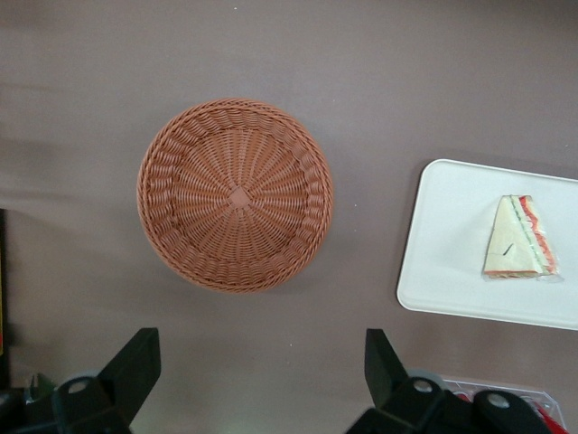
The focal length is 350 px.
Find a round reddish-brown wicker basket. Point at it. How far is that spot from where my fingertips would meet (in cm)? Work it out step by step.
Where the fingertips would meet: at (265, 334), depth ≈ 16.3 cm
Round reddish-brown wicker basket: at (236, 187), depth ≈ 56.3 cm
Ahead = object depth - fingertip depth = 56.3 - 16.3 = 40.0 cm
Right of the fingertips ≈ -7.7 cm
Down from the fingertips ≈ -10.7 cm
Straight-line distance = √(ahead² + right² + down²) = √(40.0² + (-7.7)² + (-10.7)²) = 42.1 cm
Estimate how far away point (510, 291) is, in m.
0.62
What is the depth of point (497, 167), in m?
0.58
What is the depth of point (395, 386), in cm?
11.1
